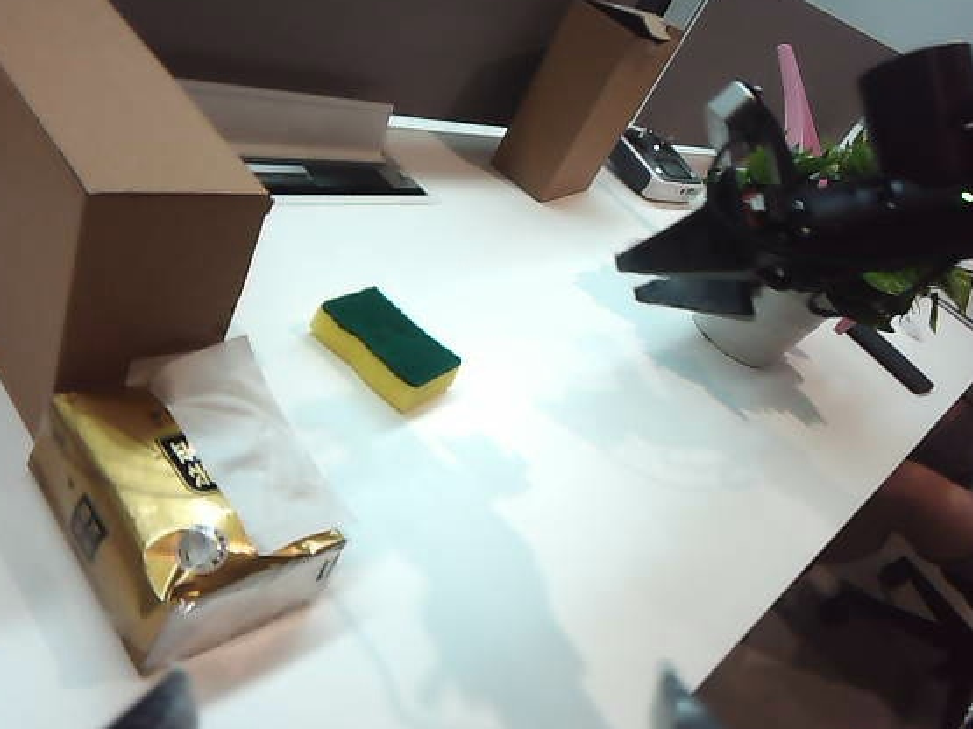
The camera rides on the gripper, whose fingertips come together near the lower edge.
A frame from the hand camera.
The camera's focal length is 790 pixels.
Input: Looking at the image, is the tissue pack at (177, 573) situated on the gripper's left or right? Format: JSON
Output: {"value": "left"}
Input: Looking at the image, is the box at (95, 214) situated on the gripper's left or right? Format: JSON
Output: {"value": "left"}
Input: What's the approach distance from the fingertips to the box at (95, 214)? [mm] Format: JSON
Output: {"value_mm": 271}
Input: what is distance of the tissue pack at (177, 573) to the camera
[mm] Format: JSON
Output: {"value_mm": 356}
